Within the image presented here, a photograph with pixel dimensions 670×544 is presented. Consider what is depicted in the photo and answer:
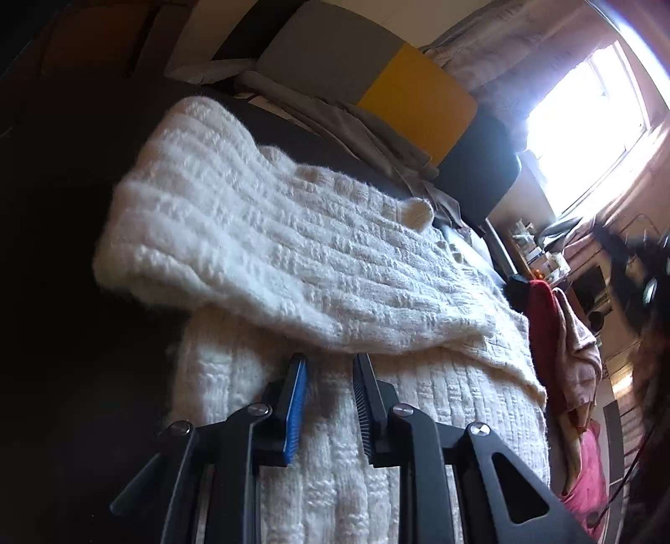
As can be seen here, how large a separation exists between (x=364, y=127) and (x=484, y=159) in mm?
563

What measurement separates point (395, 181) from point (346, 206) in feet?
1.837

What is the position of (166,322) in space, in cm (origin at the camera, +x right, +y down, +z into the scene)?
(-7.9, 1.6, 10.5)

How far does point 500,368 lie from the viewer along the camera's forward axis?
8.63 inches

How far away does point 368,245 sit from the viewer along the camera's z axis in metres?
0.184

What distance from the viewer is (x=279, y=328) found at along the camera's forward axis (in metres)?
0.117

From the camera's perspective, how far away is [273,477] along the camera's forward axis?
3.33 inches

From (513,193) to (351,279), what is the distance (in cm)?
153.6

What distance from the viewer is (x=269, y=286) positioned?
116 mm

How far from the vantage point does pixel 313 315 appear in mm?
126

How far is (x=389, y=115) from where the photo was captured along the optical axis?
2.418 ft

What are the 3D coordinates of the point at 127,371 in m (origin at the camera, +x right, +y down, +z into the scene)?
(-0.089, 0.036, 0.082)

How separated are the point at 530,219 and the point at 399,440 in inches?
70.14

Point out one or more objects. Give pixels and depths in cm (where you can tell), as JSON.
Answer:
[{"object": "white chunky knit sweater", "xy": [293, 260], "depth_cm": 13.8}, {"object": "bright window", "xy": [586, 121]}]

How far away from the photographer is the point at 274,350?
0.119m

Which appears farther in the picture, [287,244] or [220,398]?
[287,244]

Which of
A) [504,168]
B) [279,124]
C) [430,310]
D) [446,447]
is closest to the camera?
[446,447]

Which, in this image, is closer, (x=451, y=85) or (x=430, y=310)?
(x=430, y=310)
